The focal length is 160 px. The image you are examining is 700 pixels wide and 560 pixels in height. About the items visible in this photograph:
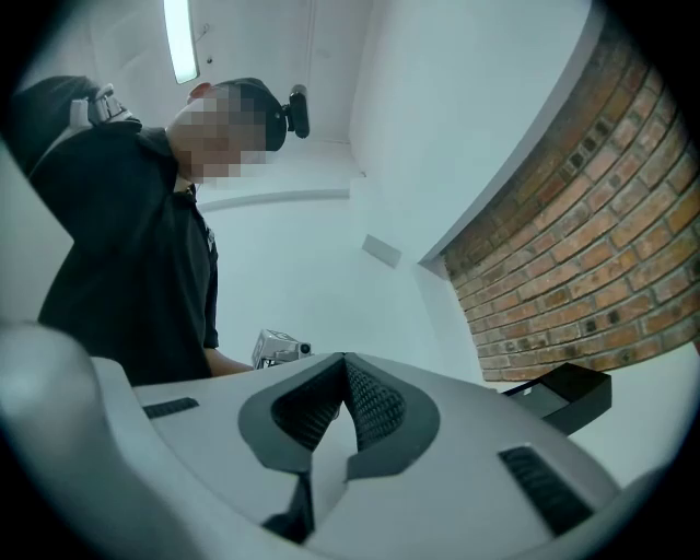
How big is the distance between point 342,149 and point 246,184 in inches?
42.65

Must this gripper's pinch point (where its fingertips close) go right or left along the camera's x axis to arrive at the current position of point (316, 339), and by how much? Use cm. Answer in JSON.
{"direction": "left", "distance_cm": 14.0}

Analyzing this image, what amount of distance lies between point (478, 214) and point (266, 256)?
42.88 inches

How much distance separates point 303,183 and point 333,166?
37.4 centimetres

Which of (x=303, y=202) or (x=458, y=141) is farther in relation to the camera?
(x=303, y=202)

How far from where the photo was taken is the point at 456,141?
44.3 centimetres

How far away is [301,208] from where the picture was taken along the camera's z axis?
111.2 centimetres

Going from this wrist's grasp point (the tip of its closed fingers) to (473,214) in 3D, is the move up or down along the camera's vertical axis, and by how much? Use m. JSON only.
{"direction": "up", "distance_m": 0.289}

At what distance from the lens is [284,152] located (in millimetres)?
1378

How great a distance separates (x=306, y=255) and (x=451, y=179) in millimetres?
804

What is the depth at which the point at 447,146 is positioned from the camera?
0.488 metres

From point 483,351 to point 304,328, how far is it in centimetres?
85.0

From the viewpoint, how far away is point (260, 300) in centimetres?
77.9

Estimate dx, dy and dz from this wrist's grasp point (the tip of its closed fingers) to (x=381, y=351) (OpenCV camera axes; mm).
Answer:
(165, 310, 633)

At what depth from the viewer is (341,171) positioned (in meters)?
1.314

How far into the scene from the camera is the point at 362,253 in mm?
1003

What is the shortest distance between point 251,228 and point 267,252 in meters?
0.247

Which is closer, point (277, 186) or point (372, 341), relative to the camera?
point (372, 341)

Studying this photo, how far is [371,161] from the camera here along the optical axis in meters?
1.169

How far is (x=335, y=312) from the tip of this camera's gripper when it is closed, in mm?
717

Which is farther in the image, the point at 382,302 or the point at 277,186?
the point at 277,186

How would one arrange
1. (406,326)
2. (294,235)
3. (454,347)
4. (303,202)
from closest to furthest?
1. (454,347)
2. (406,326)
3. (294,235)
4. (303,202)

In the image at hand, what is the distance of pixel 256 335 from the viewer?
27.45 inches

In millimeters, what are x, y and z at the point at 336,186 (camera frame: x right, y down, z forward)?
(-93, -702, 1199)

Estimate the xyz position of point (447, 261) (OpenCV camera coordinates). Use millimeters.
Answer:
(529, -74, 795)

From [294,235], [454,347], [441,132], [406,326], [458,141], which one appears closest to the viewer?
[458,141]

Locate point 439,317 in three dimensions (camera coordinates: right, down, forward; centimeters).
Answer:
(43.0, 19.8, 70.9)
